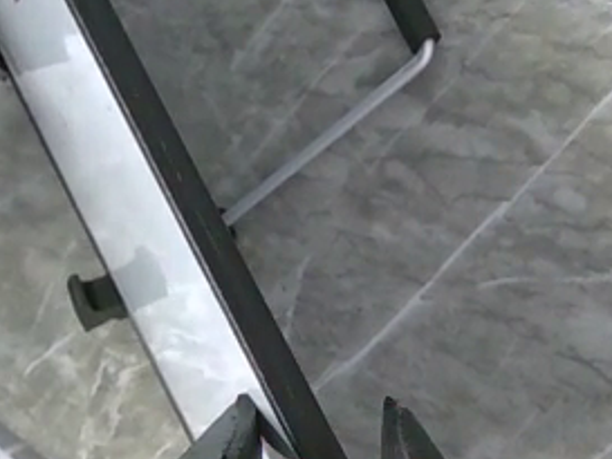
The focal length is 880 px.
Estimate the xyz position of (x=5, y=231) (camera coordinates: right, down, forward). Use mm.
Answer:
(-132, 2, 397)

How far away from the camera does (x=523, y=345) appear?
10.51 inches

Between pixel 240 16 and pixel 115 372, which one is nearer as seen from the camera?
pixel 240 16

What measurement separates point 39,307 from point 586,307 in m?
0.239

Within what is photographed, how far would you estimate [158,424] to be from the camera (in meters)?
0.355

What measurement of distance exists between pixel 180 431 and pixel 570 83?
199mm

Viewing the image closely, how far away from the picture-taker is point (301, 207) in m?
0.309

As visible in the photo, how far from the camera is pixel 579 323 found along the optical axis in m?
0.257

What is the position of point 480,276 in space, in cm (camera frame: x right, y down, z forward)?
(5.5, 1.5, 27.4)

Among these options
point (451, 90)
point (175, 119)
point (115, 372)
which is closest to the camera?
point (451, 90)

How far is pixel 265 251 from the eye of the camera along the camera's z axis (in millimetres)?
319

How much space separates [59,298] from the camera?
0.381m

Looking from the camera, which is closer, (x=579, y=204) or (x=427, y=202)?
(x=579, y=204)

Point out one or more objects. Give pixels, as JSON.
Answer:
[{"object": "wire stand", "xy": [406, 7]}]

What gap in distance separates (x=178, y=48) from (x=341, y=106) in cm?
7.4

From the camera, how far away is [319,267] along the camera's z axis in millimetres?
307

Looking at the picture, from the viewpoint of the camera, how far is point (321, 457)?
0.412ft

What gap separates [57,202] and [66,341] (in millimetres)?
59
